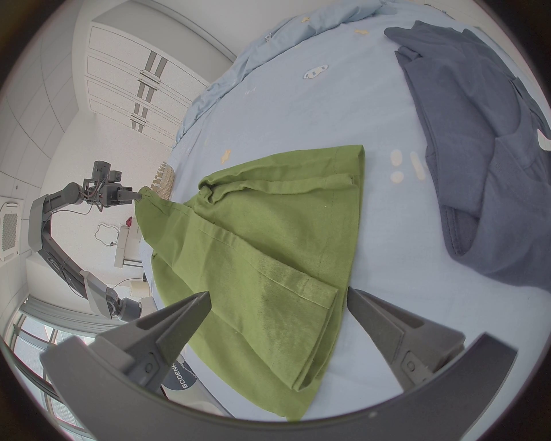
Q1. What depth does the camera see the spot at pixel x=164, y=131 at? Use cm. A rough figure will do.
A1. Looks like 155 cm.

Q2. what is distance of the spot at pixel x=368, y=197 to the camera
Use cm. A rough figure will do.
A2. 10 cm or so.

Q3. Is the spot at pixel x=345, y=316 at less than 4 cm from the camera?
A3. no

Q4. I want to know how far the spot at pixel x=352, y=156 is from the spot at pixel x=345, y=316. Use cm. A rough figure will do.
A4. Just about 12 cm.

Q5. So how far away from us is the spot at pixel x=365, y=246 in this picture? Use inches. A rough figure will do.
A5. That's 4 in.

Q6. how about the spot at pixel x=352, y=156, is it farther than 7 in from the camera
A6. no

